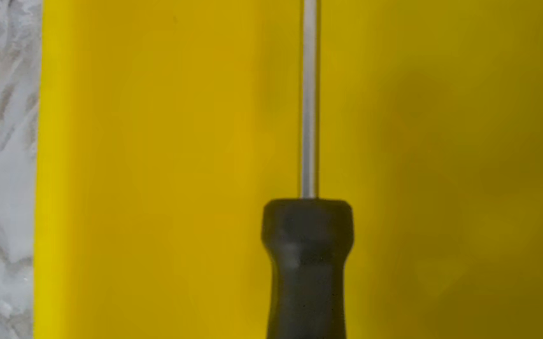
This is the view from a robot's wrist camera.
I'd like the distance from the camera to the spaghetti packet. not in the image
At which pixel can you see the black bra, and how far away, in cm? not visible
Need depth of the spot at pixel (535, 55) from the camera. 10.8 centimetres
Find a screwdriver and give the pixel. (307, 330)
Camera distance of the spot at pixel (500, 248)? 10.9 centimetres
